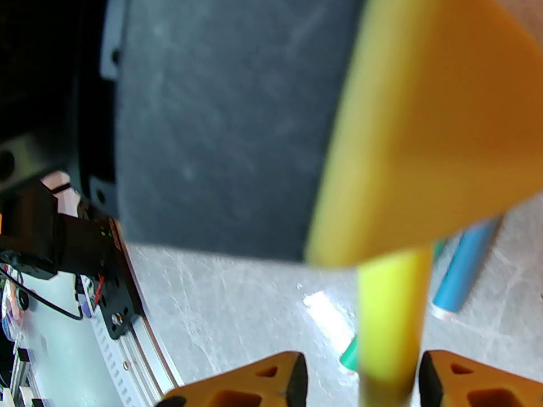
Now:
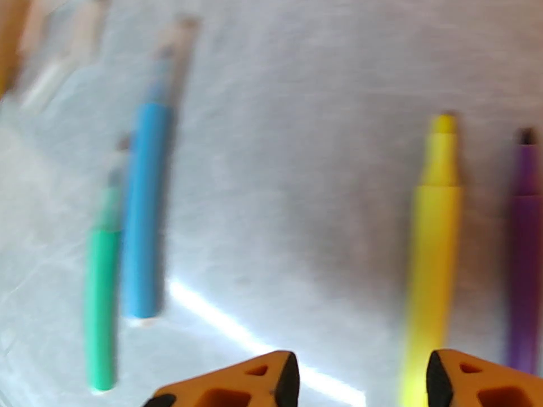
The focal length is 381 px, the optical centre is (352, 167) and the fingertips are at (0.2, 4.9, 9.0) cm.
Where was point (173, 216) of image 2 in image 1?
[500, 239]
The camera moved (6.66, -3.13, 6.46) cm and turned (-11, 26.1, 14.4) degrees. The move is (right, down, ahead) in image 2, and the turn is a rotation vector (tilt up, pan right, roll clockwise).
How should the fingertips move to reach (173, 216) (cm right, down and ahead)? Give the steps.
Same point in image 1: (500, 239)
Lens distortion: too large to triangulate
Depth: about 14.8 cm
Right of the camera: about -7.7 cm
Down from the camera: about 2.1 cm
From the fingertips = (right, down, depth) - fingertips = (-7.7, 2.1, 14.8) - (0.2, 4.9, 9.0) = (-7.9, -2.8, 5.8) cm
Between the fingers? no
